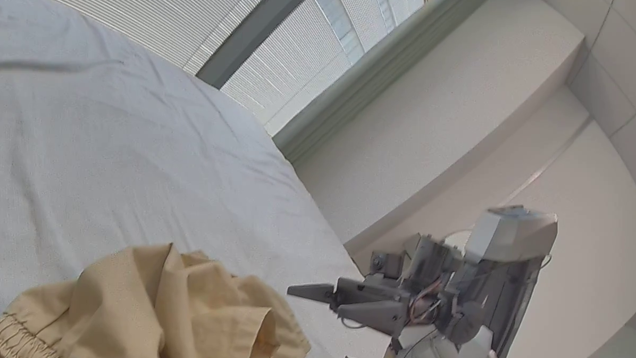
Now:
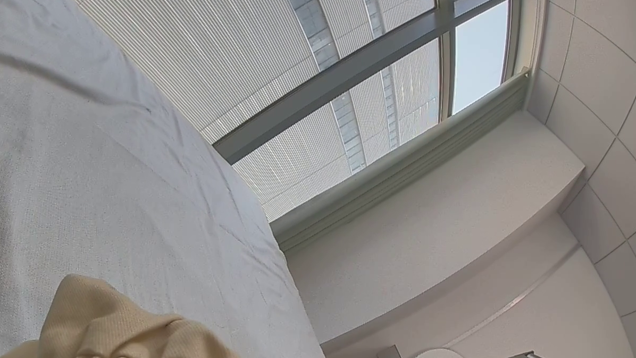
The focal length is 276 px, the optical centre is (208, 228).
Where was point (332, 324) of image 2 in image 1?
[353, 221]
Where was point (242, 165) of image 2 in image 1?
[234, 82]
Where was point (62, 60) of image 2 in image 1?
[29, 46]
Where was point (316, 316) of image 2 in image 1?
[333, 215]
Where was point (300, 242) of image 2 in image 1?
[310, 147]
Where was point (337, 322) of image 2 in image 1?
[358, 218]
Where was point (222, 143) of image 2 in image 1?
[208, 67]
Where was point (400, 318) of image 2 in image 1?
[420, 206]
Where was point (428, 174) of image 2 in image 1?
[424, 57]
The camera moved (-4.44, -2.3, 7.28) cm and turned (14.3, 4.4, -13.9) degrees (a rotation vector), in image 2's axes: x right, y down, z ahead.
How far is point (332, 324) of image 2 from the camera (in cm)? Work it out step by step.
Match in image 1: (353, 221)
Lens distortion: too large to triangulate
Depth by eye ≈ 187.0 cm
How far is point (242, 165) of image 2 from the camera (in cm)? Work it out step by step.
Match in image 1: (234, 82)
Lens distortion: too large to triangulate
Depth by eye ≈ 158.2 cm
